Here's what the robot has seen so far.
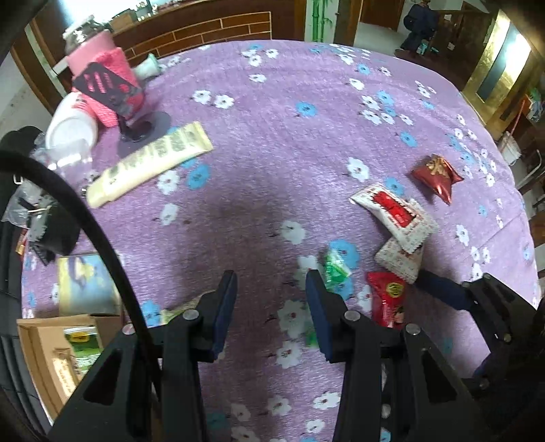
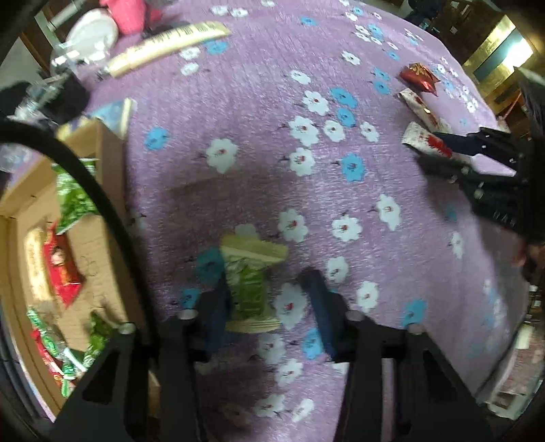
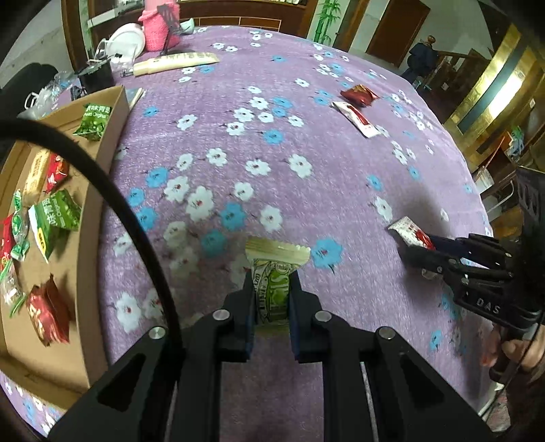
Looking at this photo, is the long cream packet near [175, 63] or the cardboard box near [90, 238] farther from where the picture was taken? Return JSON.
{"answer": "long cream packet"}
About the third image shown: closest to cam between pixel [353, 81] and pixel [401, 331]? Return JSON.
{"answer": "pixel [401, 331]"}
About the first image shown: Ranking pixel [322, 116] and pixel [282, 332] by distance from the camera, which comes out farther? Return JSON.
{"answer": "pixel [322, 116]"}
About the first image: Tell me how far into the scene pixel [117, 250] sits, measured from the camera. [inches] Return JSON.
{"answer_in": 6.0}
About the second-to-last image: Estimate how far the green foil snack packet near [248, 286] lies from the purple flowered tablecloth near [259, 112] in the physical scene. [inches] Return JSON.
{"answer_in": 4.7}
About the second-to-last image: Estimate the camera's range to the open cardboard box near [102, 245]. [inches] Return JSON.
{"answer_in": 4.3}
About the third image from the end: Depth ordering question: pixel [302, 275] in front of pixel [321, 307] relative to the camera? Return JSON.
{"answer": false}
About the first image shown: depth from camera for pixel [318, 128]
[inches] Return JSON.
{"answer_in": 7.6}
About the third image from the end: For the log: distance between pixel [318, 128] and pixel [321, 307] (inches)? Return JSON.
{"answer_in": 6.8}
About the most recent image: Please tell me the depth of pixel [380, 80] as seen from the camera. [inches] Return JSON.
{"answer_in": 13.5}
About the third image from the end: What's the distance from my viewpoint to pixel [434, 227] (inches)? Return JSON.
{"answer_in": 5.3}
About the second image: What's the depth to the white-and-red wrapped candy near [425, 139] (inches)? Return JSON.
{"answer_in": 5.5}
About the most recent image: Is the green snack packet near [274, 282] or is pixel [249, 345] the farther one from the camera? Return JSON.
{"answer": "green snack packet near [274, 282]"}
